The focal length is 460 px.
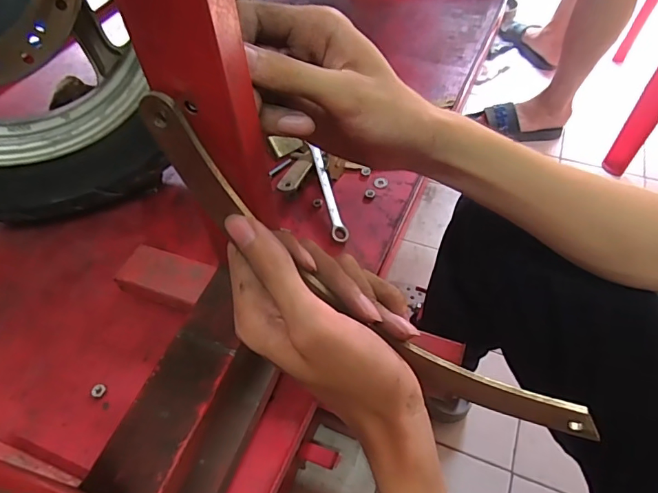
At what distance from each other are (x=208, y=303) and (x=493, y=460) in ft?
2.276

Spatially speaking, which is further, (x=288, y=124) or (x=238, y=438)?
(x=238, y=438)

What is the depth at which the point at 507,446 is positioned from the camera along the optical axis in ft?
2.572

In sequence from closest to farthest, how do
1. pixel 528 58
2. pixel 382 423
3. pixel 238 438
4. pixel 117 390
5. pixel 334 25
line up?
pixel 382 423, pixel 334 25, pixel 238 438, pixel 117 390, pixel 528 58

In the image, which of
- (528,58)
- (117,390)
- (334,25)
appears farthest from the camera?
(528,58)

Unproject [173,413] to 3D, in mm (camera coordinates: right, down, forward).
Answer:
(-80, 86, 236)

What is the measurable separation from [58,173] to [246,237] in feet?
1.012

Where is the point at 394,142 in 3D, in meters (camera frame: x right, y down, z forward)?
(0.035, -0.056, 0.247)

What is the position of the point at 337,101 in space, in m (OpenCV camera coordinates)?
(0.004, -0.071, 0.223)

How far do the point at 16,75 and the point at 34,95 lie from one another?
11.26 inches

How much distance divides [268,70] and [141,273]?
24.8 cm

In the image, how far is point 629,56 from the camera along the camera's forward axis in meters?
1.459

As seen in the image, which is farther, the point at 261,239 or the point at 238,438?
the point at 238,438

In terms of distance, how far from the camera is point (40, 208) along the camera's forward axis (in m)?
0.433

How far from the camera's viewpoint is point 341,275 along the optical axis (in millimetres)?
231

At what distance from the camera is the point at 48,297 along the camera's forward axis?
0.426 m

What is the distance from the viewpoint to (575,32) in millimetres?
1021

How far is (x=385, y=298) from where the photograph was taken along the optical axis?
241 mm

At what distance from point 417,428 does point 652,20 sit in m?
1.616

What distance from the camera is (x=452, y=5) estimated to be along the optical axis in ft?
2.395

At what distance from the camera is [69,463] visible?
1.079 ft

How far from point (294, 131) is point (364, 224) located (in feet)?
0.768

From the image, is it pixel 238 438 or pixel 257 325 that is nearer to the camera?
pixel 257 325
